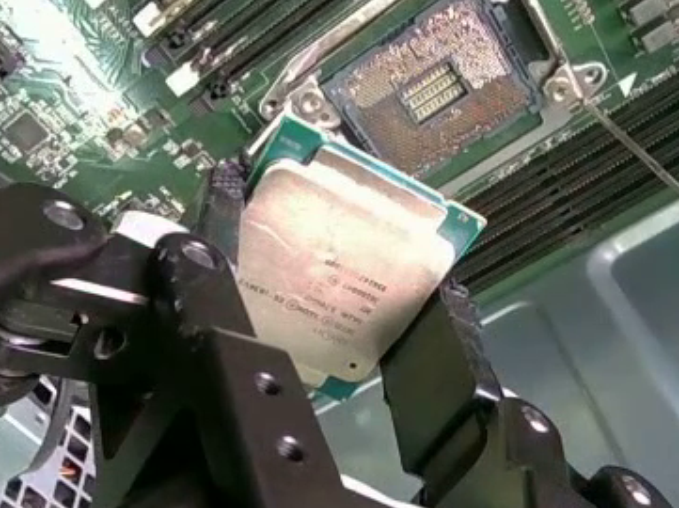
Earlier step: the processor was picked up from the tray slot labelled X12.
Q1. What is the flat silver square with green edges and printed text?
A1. A computer processor (CPU).

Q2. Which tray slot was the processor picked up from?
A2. The processor was picked up from slot X12.

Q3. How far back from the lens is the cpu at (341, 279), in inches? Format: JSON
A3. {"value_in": 5.9}

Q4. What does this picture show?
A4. It shows a black gripper holding a computer processor close to an open socket on a green motherboard.

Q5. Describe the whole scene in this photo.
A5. A black gripper holds a processor with a silver metal lid and green edges above a green circuit board. An open processor socket is visible near the top, with long dark memory slots on either side of it. Smooth grey metal surfaces can be seen at the lower right.

